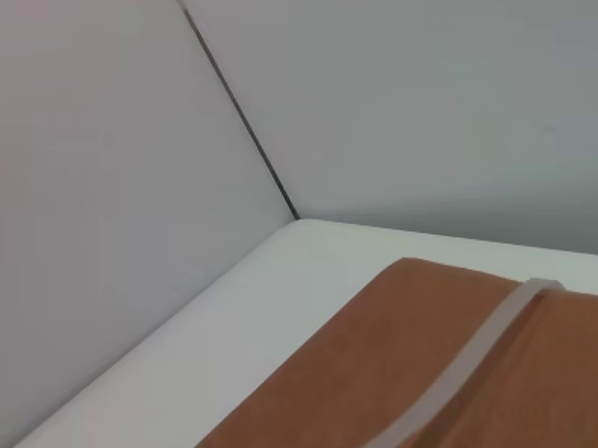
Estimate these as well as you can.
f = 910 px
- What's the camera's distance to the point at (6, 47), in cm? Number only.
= 82.5
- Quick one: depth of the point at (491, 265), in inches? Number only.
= 28.2
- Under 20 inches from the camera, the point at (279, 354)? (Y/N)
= N
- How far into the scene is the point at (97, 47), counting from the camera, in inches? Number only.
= 34.2
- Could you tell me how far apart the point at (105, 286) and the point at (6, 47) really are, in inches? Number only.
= 9.5
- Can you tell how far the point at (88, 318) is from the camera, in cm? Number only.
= 90.2
